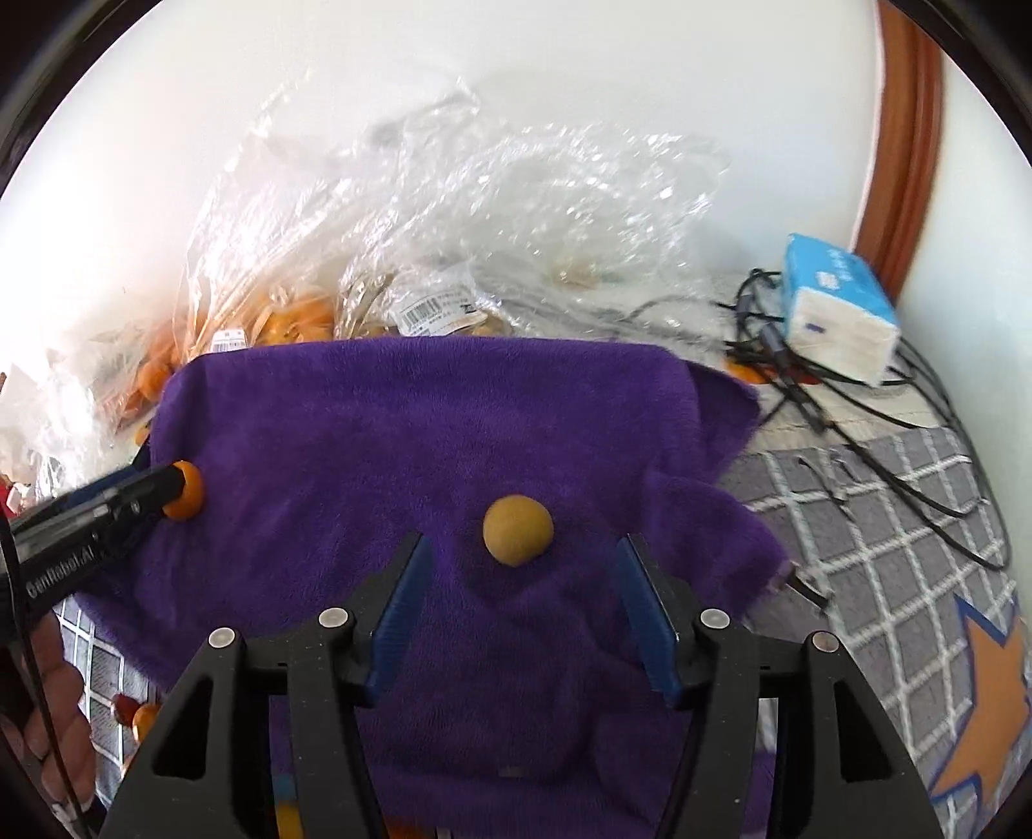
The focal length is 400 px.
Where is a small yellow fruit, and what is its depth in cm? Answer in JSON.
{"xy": [517, 525], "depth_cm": 14.6}
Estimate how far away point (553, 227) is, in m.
0.243
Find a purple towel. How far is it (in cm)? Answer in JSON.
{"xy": [521, 721], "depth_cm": 11.6}
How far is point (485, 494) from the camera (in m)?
0.178
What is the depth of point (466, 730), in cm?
11.5
